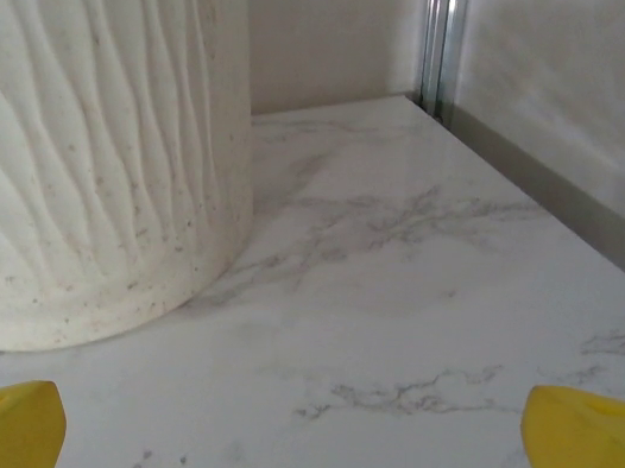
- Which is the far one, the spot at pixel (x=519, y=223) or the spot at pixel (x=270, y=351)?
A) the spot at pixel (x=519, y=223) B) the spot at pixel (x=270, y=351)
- A
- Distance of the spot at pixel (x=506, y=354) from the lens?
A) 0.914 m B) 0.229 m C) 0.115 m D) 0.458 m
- B
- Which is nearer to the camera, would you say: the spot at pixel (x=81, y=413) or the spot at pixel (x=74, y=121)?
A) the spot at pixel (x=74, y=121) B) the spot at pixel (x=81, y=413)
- A
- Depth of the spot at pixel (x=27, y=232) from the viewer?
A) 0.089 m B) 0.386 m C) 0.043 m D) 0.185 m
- D
